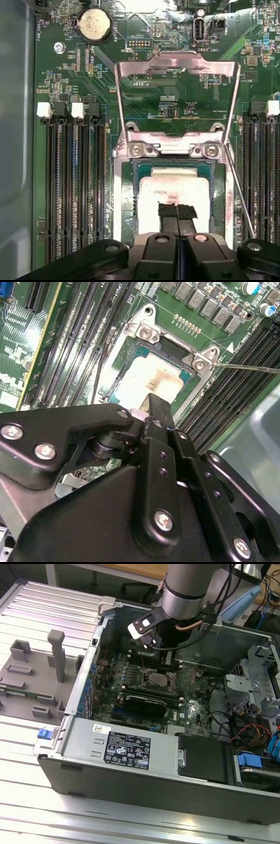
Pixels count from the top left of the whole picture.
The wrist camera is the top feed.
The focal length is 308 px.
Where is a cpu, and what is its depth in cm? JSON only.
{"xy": [174, 191], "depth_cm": 18.2}
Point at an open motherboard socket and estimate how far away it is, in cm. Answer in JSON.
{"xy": [125, 197], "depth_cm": 19.5}
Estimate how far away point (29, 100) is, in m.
0.194
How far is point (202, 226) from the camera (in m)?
0.183
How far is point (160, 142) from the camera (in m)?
0.192
